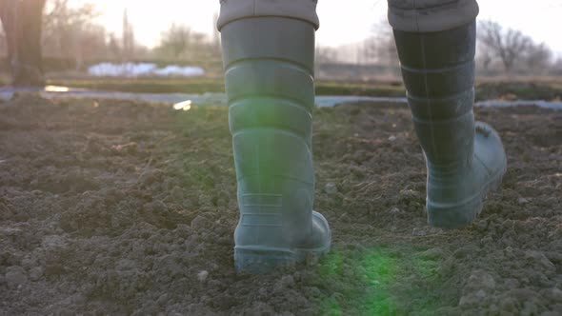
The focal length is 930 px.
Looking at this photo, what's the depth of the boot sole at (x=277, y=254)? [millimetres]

1318 mm.

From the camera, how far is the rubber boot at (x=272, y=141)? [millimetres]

1317 mm.

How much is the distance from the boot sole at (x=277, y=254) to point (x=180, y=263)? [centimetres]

13.9 cm.

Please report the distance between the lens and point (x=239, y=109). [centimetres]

132.0 cm.

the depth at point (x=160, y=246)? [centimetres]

134.0 cm.

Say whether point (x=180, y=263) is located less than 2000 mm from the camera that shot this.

Yes.

